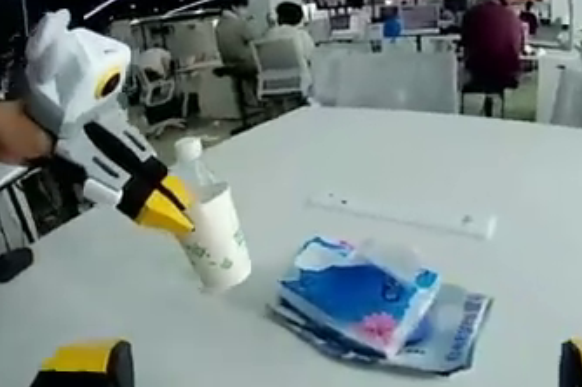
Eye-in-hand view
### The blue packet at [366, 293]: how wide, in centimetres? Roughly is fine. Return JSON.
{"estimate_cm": 14}

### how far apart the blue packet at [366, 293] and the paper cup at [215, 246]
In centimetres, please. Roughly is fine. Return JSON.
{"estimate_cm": 14}

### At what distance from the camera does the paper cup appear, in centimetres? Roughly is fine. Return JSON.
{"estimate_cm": 31}

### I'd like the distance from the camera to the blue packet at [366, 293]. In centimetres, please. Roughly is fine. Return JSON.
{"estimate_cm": 33}

